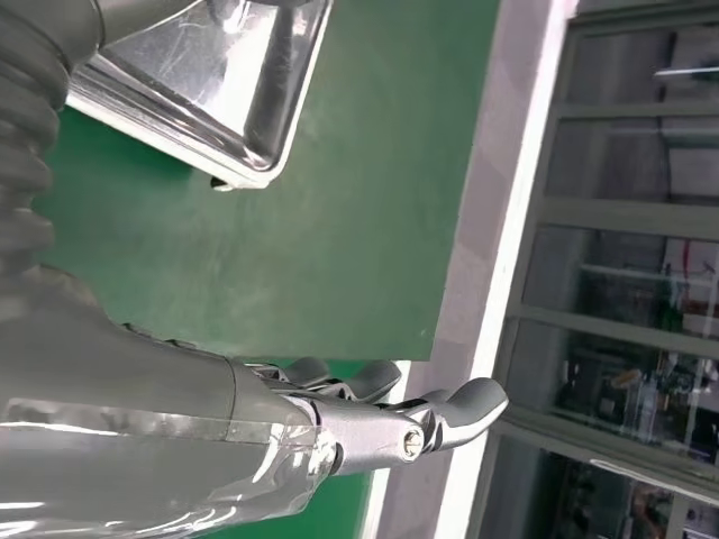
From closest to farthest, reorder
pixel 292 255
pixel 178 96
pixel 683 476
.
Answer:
pixel 178 96 → pixel 292 255 → pixel 683 476

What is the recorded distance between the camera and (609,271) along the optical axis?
8.550ft

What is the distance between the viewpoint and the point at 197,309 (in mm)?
369

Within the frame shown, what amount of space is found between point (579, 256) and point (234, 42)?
2763mm

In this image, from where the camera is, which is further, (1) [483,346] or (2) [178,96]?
(1) [483,346]

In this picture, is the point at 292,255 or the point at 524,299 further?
the point at 524,299

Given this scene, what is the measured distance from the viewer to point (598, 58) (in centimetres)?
271.5

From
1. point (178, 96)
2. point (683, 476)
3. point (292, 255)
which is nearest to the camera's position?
point (178, 96)

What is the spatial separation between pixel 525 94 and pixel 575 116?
41.1 centimetres

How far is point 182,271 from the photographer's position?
0.354 meters

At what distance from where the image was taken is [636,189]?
2600 mm

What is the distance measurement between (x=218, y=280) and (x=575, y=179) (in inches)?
108.81

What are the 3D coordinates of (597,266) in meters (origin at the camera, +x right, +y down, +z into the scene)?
(1.326, -0.015, 2.642)

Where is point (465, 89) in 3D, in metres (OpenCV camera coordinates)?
(0.139, -0.234, 0.626)

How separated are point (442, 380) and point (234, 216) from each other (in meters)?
2.176

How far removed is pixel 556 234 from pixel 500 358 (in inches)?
31.08

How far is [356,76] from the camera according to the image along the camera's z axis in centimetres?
46.8

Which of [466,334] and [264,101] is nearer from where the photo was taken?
[264,101]

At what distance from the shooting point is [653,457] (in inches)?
88.20

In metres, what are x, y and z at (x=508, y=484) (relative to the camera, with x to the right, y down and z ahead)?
(0.856, 1.236, 2.720)

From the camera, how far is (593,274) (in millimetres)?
2646

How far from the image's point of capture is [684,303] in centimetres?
239.2

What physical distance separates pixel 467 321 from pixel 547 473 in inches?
40.91
